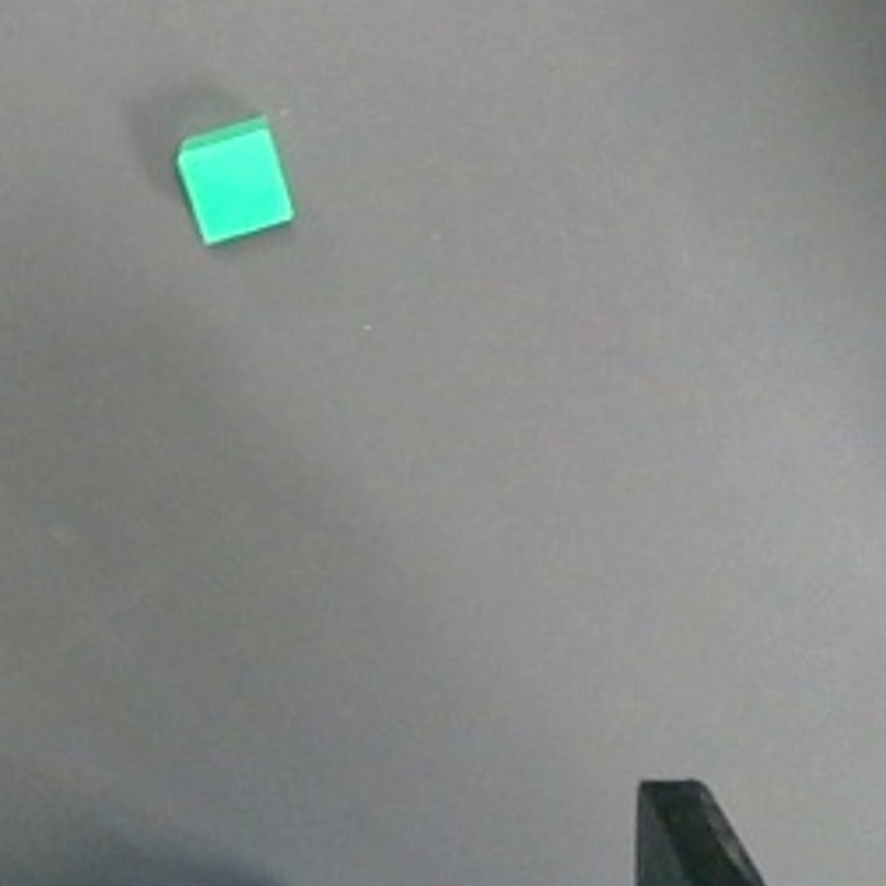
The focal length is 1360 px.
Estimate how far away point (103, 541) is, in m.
0.59
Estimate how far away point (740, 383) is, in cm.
59.1
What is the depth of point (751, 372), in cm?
58.9
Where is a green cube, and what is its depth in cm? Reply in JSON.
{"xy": [236, 187], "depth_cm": 54.1}
